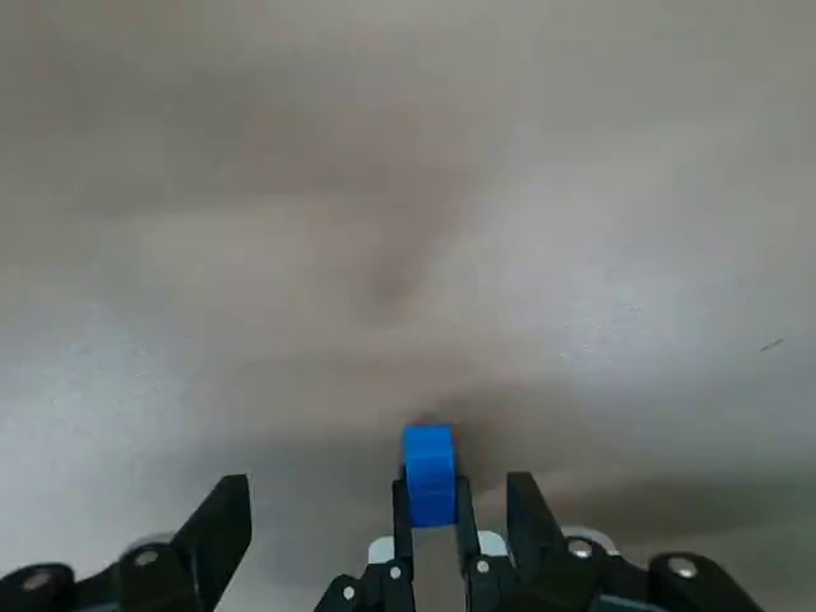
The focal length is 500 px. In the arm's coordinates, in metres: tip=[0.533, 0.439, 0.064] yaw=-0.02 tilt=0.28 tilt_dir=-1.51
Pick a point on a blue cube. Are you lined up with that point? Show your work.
Blue cube: at (431, 460)
Where the gripper would land: (386, 385)
Error right in the picture ≈ 0.017 m
Error up in the picture ≈ -0.015 m
Picture right, in the arm's axes = (cos(yaw), sin(yaw)) = (cos(-0.02), sin(-0.02)) = (1.000, -0.020)
Picture up, in the arm's axes = (-sin(yaw), cos(yaw)) = (0.020, 1.000)
Move = error right * picture right + error up * picture up = 0.017 * (1.000, -0.020) + (-0.015) * (0.020, 1.000) = (0.017, -0.015) m
New position = tip + move = (0.533, 0.439) + (0.017, -0.015) = (0.550, 0.424) m
Distance to move = sqrt(0.017^2 + (-0.015)^2) = 0.023 m
Lined up (within 0.02 m)? 0.023 >= 0.02, so no
